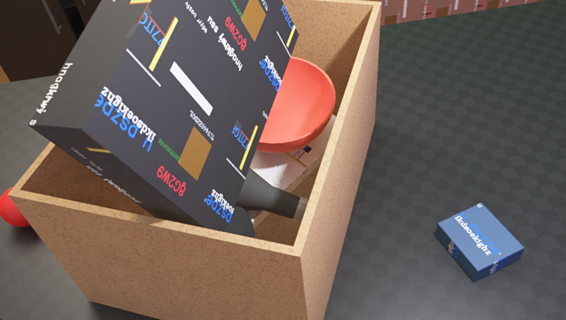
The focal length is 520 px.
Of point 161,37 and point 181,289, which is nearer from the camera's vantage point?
point 161,37

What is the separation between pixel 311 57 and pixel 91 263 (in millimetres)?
420

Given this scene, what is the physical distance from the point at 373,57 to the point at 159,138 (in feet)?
1.204

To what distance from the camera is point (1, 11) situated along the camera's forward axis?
71.39 inches

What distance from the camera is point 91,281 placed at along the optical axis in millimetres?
621

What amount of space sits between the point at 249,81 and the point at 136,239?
0.647ft

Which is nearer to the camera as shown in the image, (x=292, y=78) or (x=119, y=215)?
(x=119, y=215)

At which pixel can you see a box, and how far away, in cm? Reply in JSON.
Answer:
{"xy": [171, 100], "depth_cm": 44.1}

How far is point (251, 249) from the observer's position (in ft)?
1.478

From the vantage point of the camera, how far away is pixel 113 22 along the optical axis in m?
0.415

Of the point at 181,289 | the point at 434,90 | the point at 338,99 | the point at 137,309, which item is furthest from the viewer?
the point at 434,90

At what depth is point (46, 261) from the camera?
0.722 meters

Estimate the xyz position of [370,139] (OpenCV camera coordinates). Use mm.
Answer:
(137, -33, 818)

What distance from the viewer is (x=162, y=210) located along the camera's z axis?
490 millimetres

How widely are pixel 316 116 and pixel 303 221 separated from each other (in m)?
0.276

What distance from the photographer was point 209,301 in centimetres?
56.1

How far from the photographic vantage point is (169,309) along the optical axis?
612 millimetres

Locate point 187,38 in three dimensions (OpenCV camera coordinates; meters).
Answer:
(-0.083, -0.106, 0.452)
